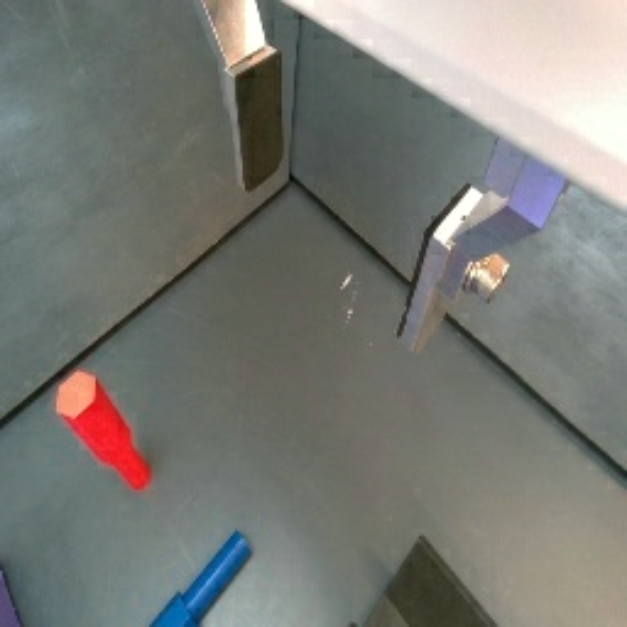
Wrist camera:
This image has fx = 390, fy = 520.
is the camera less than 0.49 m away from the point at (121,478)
Yes

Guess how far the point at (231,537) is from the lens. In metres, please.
~0.26 m

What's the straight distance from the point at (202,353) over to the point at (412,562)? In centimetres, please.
~21 cm

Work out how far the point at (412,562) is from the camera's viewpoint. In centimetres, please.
~24 cm

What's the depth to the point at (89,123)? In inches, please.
~13 in

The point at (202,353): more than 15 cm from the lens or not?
Yes

